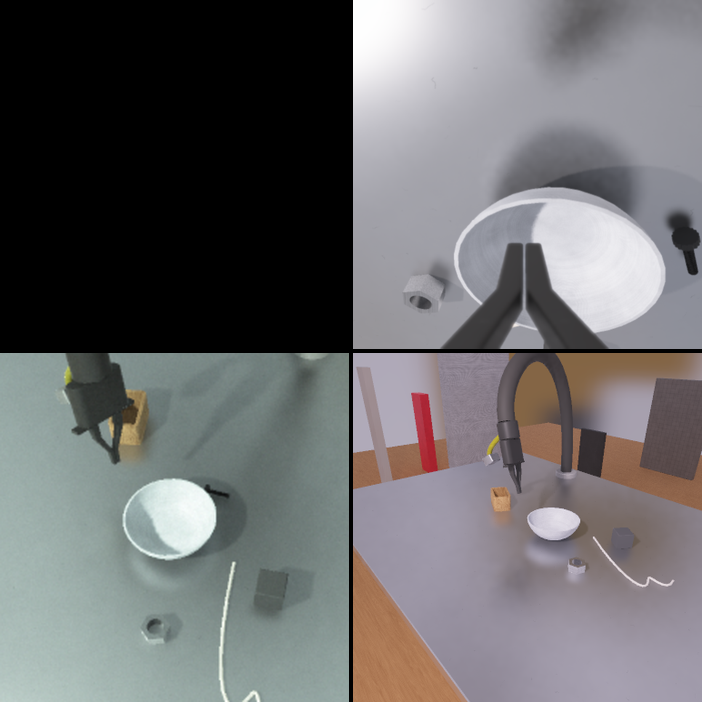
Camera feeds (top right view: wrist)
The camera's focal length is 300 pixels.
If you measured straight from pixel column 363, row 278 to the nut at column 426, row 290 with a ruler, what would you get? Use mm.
92 mm

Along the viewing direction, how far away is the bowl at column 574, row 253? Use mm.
264 mm

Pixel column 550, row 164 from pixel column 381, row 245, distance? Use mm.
201 mm

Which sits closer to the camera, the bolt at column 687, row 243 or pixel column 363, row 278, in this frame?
the bolt at column 687, row 243

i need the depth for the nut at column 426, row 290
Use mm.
307 mm

